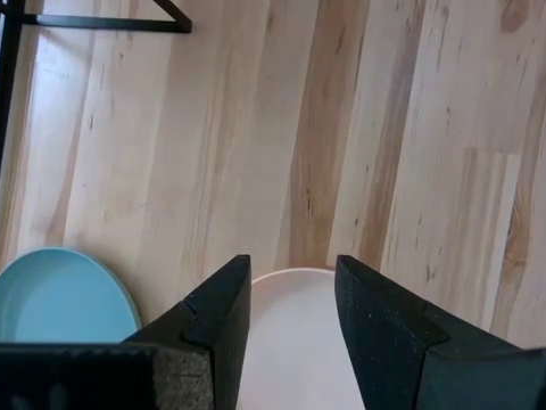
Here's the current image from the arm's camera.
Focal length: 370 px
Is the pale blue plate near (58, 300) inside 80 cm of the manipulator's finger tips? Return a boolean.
true
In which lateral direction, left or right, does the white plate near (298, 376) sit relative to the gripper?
right
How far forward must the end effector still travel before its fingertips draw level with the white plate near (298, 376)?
~15 cm
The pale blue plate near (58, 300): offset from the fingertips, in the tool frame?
22 cm to the left, 16 cm down and 23 cm forward
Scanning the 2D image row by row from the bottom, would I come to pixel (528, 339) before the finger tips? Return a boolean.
true
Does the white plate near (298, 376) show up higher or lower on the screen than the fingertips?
lower
